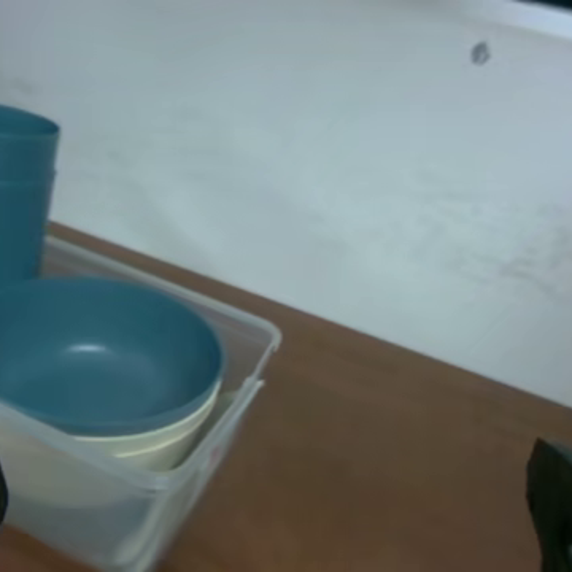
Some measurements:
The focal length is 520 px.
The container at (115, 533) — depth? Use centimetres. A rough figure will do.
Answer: 27cm
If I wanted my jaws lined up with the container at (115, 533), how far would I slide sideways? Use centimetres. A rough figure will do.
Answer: 7cm to the left
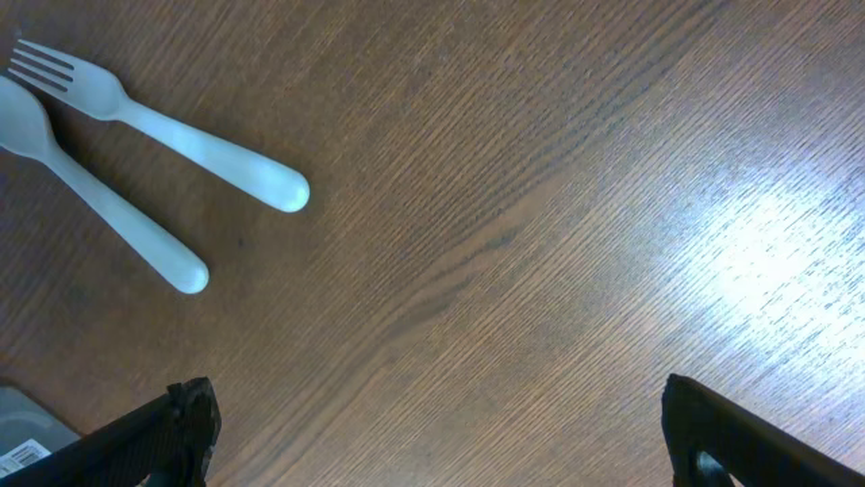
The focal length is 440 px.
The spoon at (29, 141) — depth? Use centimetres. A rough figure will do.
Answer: 23cm
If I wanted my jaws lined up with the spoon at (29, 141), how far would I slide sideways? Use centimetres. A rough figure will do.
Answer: 21cm to the left
